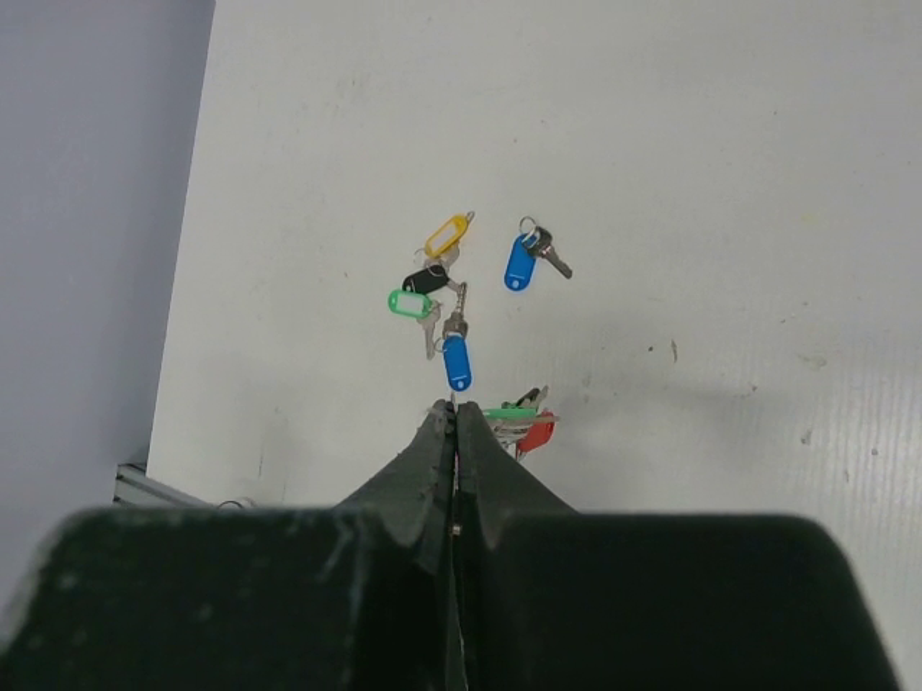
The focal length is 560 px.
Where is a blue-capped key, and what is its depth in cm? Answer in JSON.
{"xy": [453, 346], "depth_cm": 48.6}
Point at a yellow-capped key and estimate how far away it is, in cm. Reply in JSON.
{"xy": [450, 233], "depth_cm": 49.8}
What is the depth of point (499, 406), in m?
0.46
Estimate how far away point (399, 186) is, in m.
0.54
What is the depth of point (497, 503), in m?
0.08
